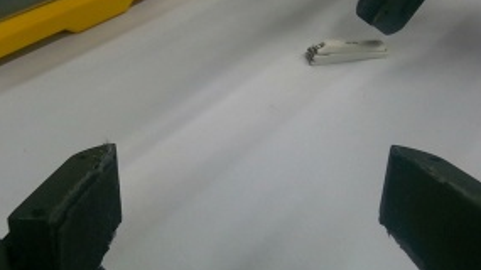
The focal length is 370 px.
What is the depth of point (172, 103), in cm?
26.7
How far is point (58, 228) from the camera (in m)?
0.067
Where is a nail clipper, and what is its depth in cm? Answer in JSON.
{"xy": [346, 51], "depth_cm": 30.7}
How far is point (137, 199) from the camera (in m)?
0.221
